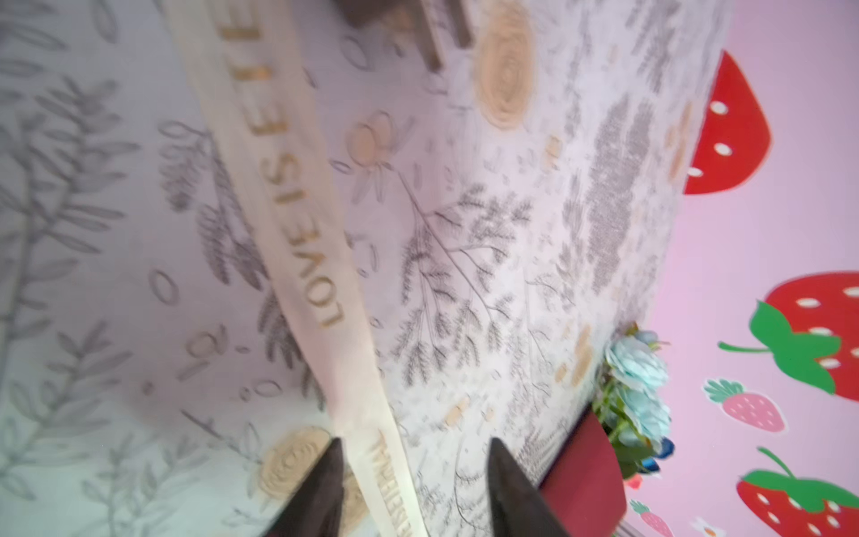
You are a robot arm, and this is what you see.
[request] Does the bouquet come after or before the image centre in a left-to-right scan?
A) after
B) before
[reply] A)
[request] If a hook dragged the bouquet horizontally until it reached the nearer side edge of the picture, would it move right or left?
A) right
B) left
[reply] A)
